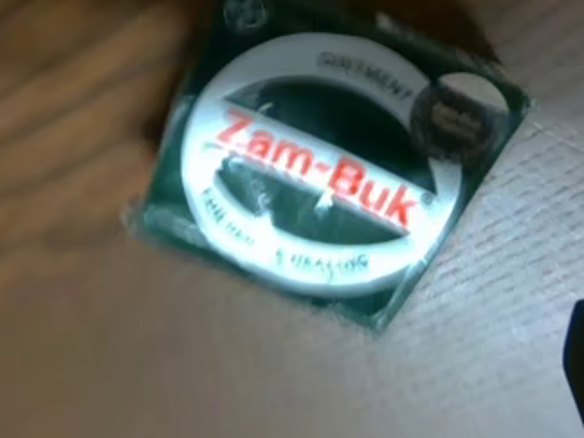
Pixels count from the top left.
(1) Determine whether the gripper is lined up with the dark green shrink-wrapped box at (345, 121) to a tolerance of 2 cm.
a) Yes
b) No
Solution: b
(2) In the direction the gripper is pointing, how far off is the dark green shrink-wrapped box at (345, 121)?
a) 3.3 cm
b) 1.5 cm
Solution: a
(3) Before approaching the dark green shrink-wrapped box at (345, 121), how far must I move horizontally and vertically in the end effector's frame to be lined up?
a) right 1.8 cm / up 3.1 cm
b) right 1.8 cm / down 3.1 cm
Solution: a
